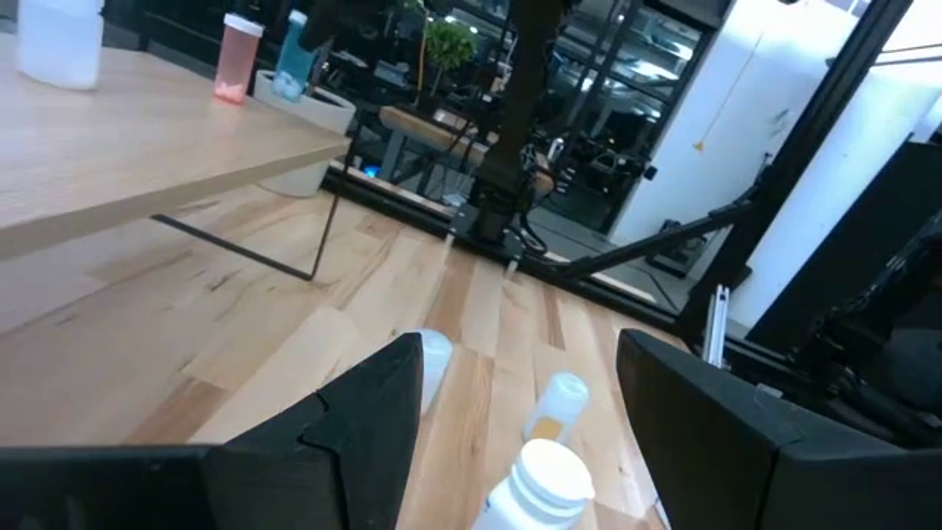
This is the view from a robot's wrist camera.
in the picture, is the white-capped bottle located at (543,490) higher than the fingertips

No

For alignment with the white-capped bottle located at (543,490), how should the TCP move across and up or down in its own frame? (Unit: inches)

Right by 0.9 inches; down by 4.7 inches

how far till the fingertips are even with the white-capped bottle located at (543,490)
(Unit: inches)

Around 3.1 inches

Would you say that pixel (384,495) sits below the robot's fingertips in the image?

Yes

